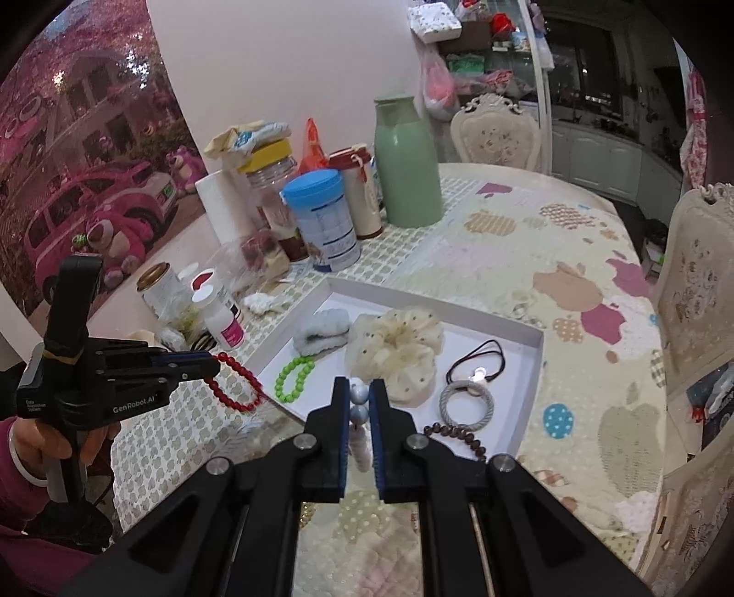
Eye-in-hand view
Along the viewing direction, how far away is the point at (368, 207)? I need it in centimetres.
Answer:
It's 52.1 cm away.
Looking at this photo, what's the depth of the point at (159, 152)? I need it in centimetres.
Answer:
The point at (159, 152) sits about 39.0 cm away.
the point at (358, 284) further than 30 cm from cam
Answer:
yes
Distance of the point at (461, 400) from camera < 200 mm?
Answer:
no
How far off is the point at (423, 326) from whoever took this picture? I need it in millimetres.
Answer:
Looks like 335 mm.
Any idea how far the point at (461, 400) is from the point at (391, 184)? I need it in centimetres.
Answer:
That's roughly 43.4 cm.
